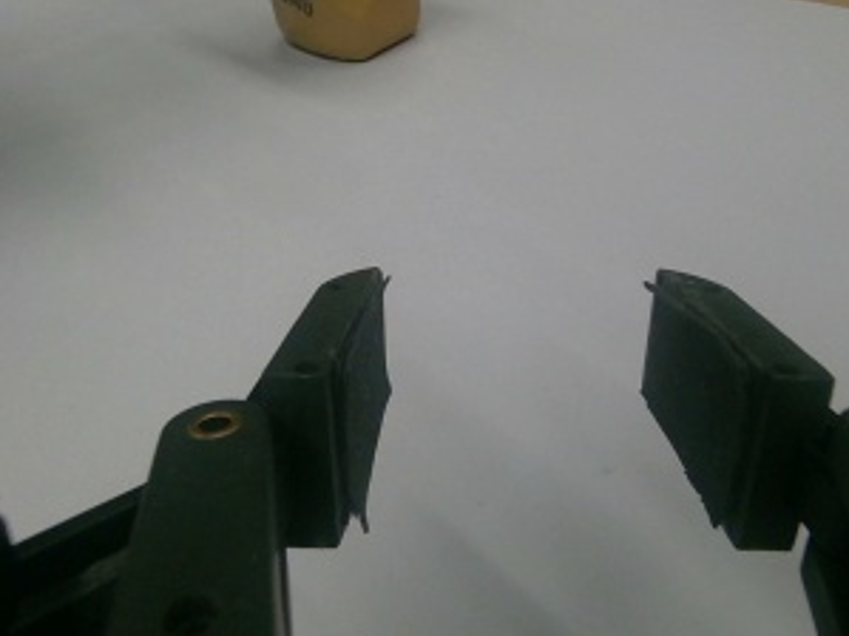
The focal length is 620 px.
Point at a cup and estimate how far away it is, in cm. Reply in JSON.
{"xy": [342, 1], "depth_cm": 30.7}
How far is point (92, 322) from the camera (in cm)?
20.6
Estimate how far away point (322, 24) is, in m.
0.317
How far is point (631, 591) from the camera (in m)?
0.135
